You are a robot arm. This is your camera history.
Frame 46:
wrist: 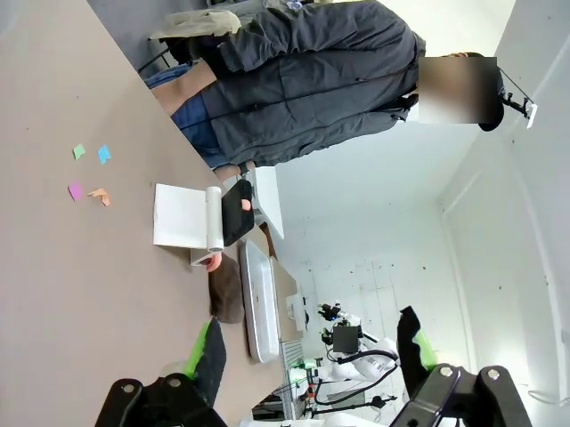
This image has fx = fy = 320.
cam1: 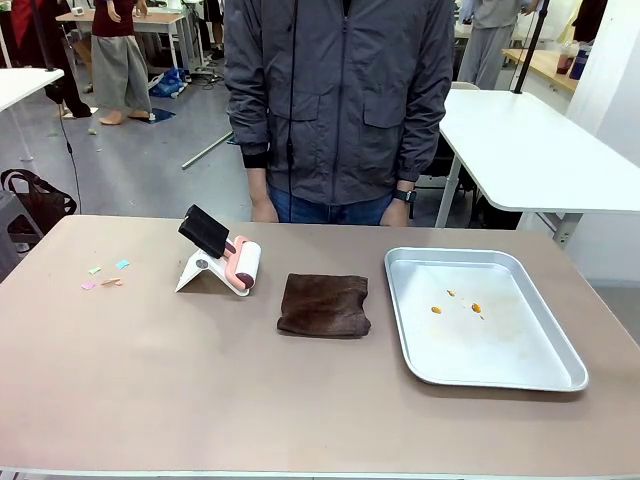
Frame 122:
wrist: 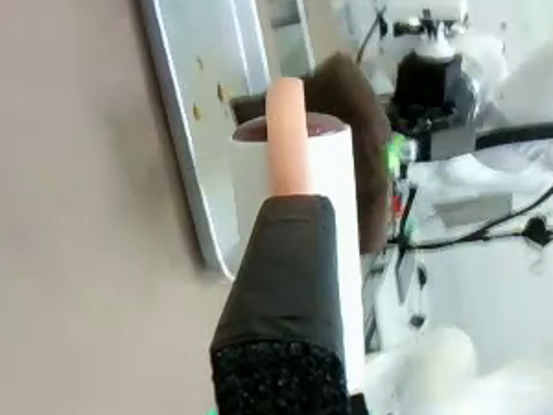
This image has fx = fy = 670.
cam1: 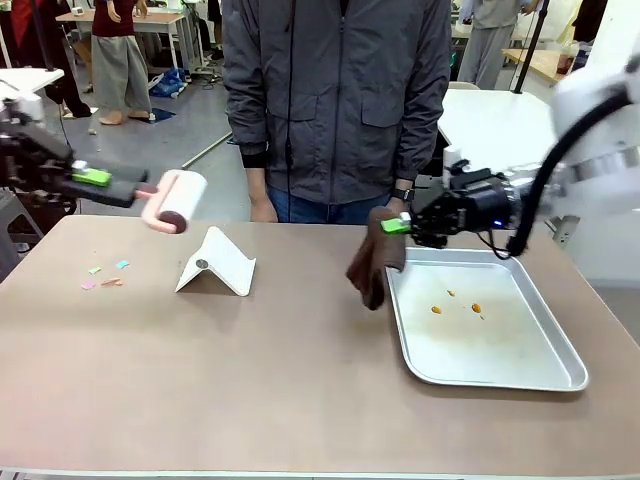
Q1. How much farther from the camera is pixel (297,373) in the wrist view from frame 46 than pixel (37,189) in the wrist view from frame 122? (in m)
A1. 1.617

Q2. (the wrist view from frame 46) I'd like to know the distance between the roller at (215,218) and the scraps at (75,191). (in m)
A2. 0.240

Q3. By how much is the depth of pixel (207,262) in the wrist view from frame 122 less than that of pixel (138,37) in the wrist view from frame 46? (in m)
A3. 0.637

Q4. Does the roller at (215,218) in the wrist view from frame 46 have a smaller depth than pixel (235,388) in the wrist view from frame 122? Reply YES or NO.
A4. NO.

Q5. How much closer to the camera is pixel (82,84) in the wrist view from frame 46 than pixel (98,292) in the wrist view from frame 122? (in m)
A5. 0.210

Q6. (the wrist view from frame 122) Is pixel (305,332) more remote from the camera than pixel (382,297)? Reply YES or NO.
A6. NO.

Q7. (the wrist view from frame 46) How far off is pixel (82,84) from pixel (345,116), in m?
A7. 0.654

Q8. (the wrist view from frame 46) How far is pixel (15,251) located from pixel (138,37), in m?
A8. 1.578

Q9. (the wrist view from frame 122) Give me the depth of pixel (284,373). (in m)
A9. 0.088

